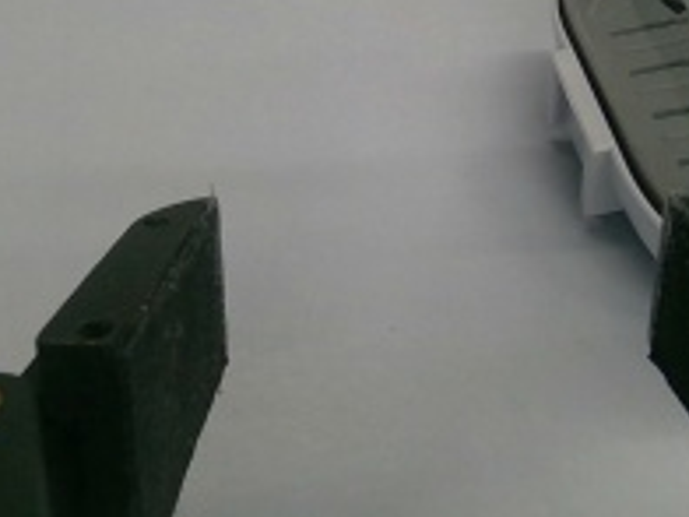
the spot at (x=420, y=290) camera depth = 185 millimeters.
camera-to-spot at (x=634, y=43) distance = 187 millimeters.
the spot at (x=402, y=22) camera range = 246 millimeters.
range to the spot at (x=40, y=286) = 174 millimeters.
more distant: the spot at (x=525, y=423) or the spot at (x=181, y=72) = The spot at (x=181, y=72).
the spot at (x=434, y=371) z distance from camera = 172 millimeters.
